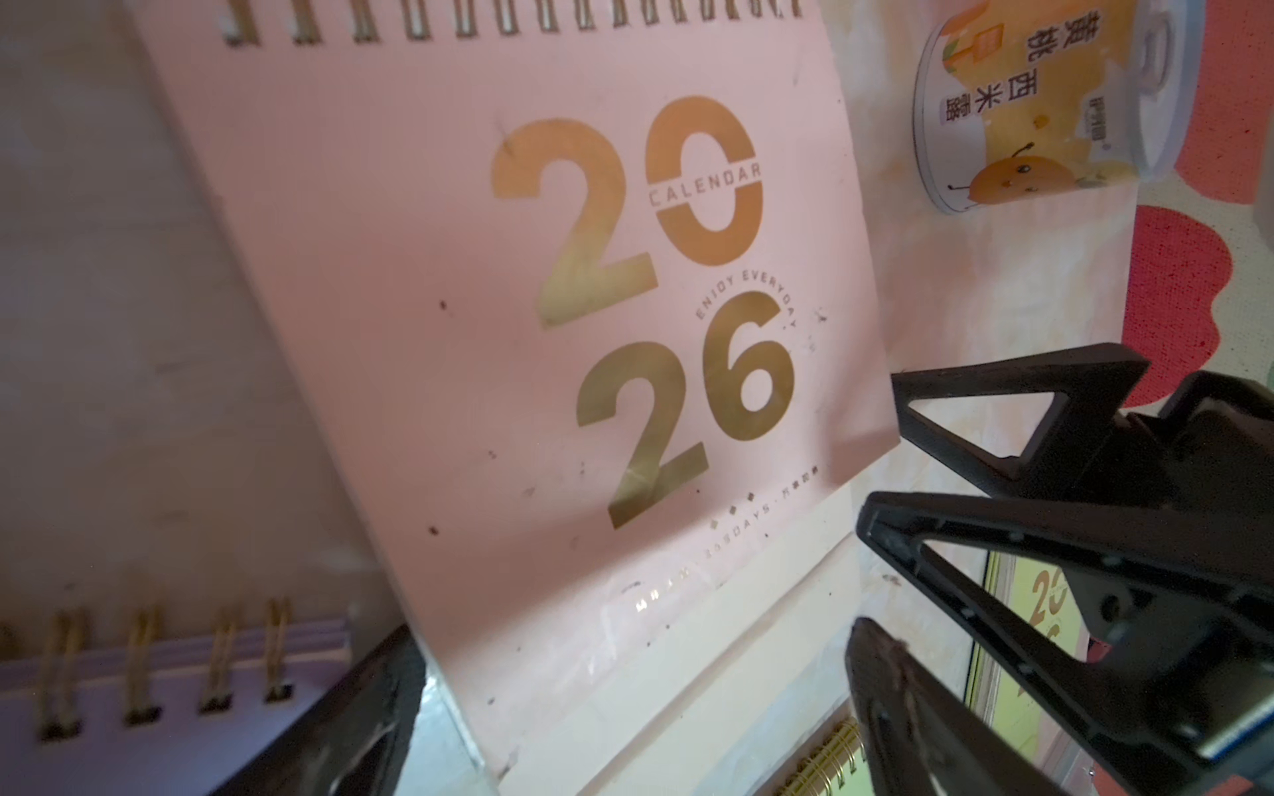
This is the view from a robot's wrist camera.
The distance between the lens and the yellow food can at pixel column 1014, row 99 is 15.5 cm.
